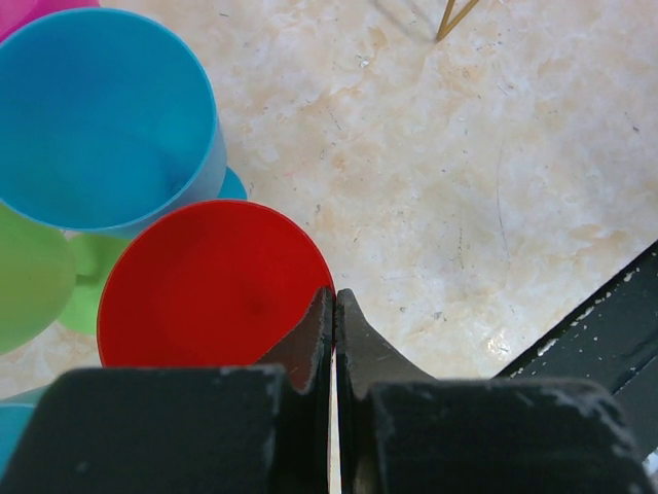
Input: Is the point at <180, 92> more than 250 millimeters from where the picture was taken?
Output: nope
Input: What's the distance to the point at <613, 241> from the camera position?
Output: 334 millimeters
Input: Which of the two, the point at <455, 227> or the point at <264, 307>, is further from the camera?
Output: the point at <455, 227>
